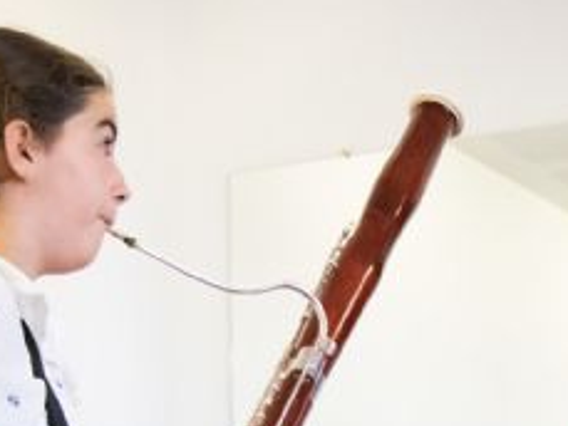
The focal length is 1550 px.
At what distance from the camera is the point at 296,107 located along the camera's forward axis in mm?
4469

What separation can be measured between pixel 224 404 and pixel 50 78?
2795mm

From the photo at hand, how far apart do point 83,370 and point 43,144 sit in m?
2.51

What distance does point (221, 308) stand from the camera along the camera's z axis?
14.6ft

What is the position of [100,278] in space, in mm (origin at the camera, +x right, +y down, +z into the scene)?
(-485, 176, 4188)

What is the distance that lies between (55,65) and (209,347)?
279 cm

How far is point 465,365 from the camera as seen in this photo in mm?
3976

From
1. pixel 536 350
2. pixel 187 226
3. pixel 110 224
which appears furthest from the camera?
pixel 187 226

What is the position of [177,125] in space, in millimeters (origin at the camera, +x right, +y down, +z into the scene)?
(-310, -258, 4624)

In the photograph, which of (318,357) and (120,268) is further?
(120,268)

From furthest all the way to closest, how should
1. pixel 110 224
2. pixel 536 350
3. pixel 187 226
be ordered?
pixel 187 226 > pixel 536 350 > pixel 110 224

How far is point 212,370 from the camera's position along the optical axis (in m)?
4.42

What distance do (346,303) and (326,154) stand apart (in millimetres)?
2564

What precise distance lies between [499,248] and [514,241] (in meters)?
0.04

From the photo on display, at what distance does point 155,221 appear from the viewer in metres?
4.48

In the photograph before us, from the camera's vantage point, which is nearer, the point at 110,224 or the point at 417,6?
the point at 110,224

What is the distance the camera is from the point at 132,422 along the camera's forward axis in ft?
14.0

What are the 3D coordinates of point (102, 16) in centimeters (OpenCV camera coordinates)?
(-50, -55, 442)

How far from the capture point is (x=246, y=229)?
4.46 m

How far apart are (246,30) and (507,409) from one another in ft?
4.69

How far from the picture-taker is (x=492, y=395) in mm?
3900

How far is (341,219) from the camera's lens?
4.31 m

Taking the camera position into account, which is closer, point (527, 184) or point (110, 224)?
point (110, 224)
